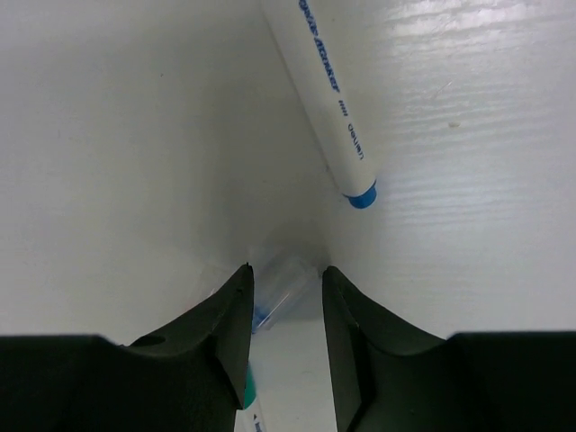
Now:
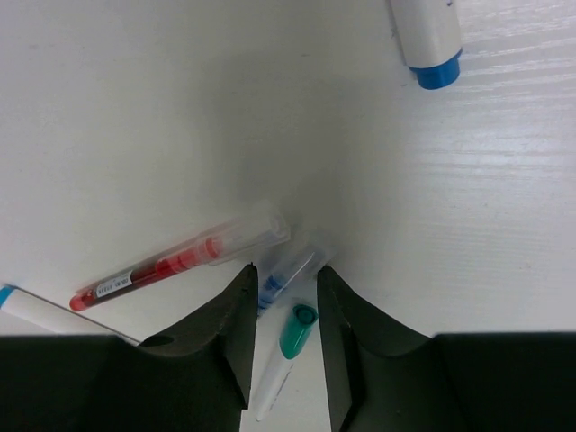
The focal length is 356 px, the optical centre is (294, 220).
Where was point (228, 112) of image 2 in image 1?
[208, 220]
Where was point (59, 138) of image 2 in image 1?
[65, 239]
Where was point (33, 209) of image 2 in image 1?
[34, 295]
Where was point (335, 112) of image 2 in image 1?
[291, 219]
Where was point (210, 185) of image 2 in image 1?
[194, 273]
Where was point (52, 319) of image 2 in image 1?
hidden
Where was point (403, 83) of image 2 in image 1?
[339, 200]
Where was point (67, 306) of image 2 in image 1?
hidden
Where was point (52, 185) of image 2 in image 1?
[54, 276]
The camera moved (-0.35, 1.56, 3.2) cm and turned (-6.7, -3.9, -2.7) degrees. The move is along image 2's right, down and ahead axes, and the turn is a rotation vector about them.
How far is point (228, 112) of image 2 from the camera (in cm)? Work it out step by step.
Same point in image 1: (208, 220)
Lens distortion: small
Without the rotation = (208, 220) rotated by (6.7, 3.9, 2.7) degrees = (234, 175)
Disparity in y = 175 - 112 = 63 px
Pixels from centre = 175 - 220 = -45 px
Depth = (focal length * move down - pixels from centre * move ahead) / disparity = (356 * 1.56 - (-45) * 3.2) / 63 = (555.36 - (-144)) / 63 = 699.36 / 63 = 11.1 cm
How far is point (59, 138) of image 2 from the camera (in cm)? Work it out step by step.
Same point in image 1: (65, 239)
Lens distortion: small
Without the rotation = (65, 239) rotated by (6.7, 3.9, 2.7) degrees = (98, 188)
Disparity in y = 188 - 138 = 50 px
Pixels from centre = 188 - 220 = -32 px
Depth = (focal length * move down - pixels from centre * move ahead) / disparity = (356 * 1.56 - (-32) * 3.2) / 50 = (555.36 - (-102.4)) / 50 = 657.76 / 50 = 13.2 cm
